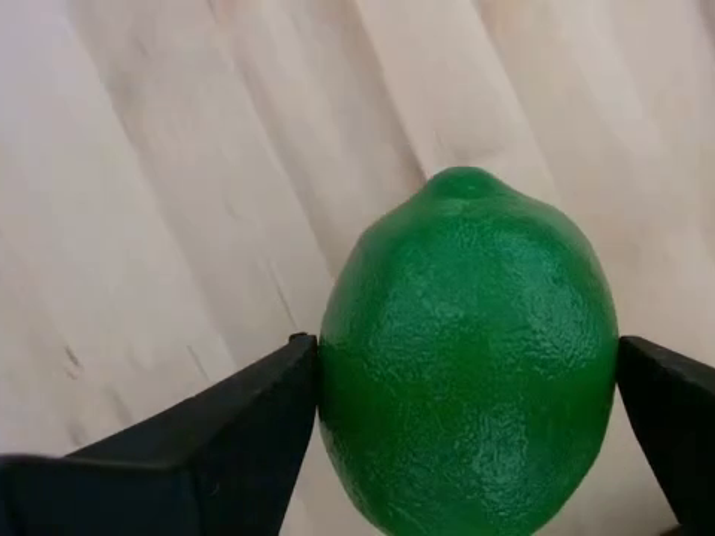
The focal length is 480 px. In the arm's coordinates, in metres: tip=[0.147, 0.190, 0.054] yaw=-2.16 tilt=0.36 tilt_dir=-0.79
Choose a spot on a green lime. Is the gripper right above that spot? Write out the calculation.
Green lime: pixel (468, 358)
Going straight down, the gripper lands at: (476, 353)
Gap right in the picture ≈ -0.006 m
Gap up in the picture ≈ 0.003 m
Picture right, in the arm's axes = (cos(yaw), sin(yaw)) = (cos(-2.16), sin(-2.16)) = (-0.556, -0.831)
Picture up, in the arm's axes = (-sin(yaw), cos(yaw)) = (0.831, -0.556)
Move = gap right × picture right + gap up × picture up = -0.006 × (-0.556, -0.831) + 0.003 × (0.831, -0.556) = (0.006, 0.003) m
Goal = tip + move = (0.147, 0.190) + (0.006, 0.003) = (0.153, 0.193) m
Distance to move = √(0.006² + 0.003²) = 0.007 m
Lined up (within 0.02 m)? 0.007 < 0.02, so yes
